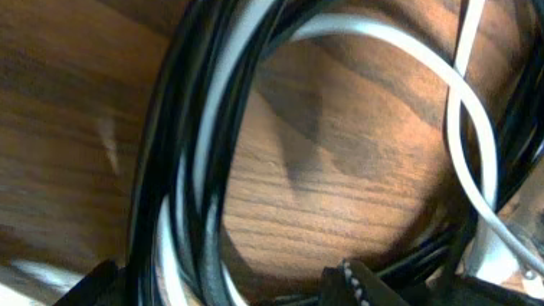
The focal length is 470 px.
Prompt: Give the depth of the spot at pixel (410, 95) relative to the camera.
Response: Roughly 12 cm.

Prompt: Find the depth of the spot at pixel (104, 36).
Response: Roughly 8 cm.

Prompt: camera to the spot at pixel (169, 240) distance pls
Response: Roughly 10 cm.

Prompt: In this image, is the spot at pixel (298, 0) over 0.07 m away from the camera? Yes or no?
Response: Yes.

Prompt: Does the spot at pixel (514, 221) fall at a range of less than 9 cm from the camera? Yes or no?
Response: No.

